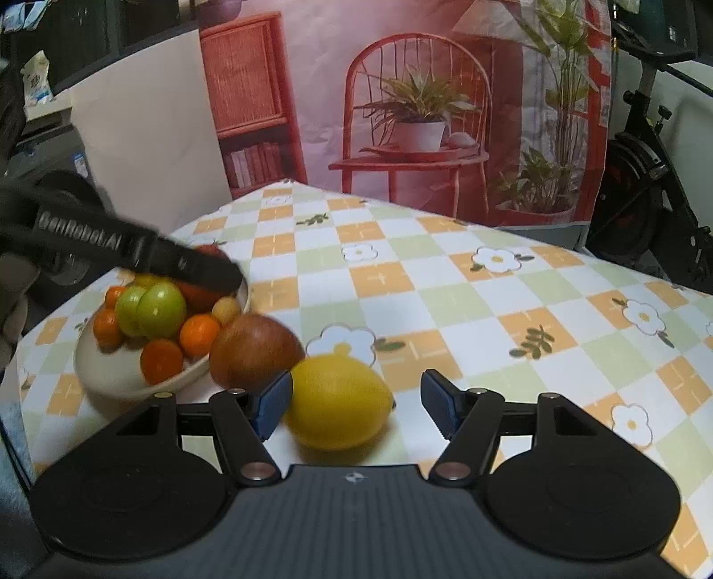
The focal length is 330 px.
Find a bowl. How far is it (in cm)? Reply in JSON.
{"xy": [112, 370], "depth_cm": 24.0}
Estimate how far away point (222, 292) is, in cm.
16.4
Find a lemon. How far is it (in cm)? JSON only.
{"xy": [337, 401], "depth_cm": 16.2}
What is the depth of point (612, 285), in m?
0.28
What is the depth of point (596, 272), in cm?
30.6
